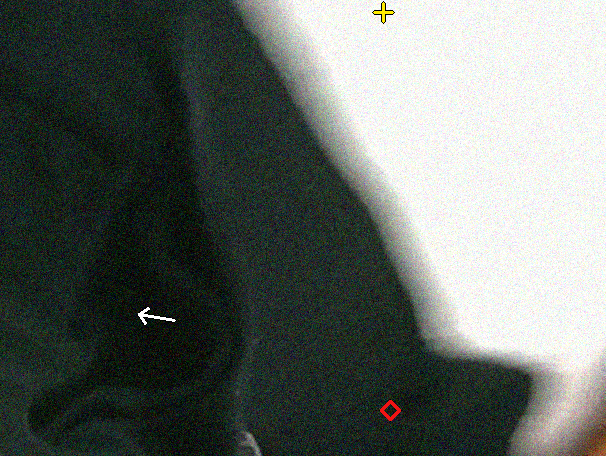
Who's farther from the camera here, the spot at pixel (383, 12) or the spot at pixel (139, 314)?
the spot at pixel (383, 12)
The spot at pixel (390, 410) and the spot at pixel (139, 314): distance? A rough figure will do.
42 centimetres
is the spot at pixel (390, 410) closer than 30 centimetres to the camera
no
